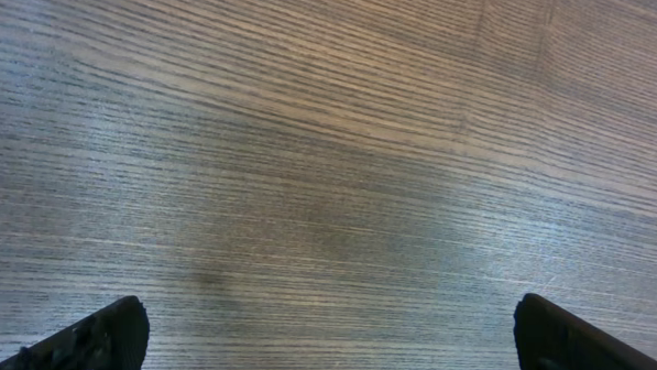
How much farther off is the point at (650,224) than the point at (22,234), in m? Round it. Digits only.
0.07
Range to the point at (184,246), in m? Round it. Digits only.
0.14
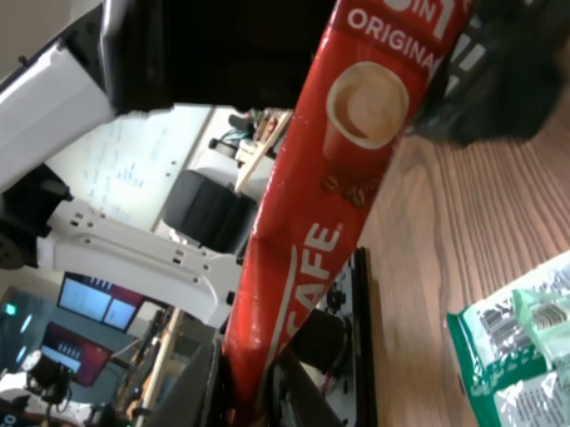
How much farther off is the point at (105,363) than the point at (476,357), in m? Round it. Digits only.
1.74
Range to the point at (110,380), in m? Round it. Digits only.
2.10
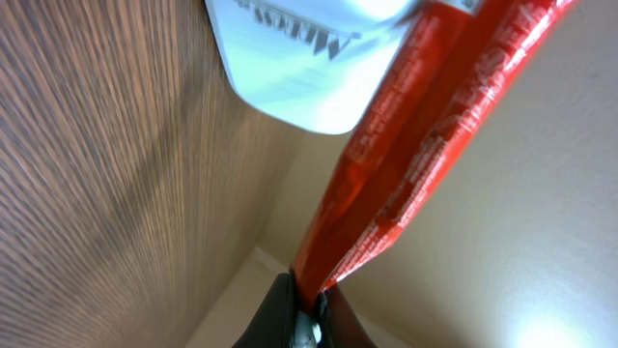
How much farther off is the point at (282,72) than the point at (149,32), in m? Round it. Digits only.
0.03
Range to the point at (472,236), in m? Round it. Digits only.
0.43
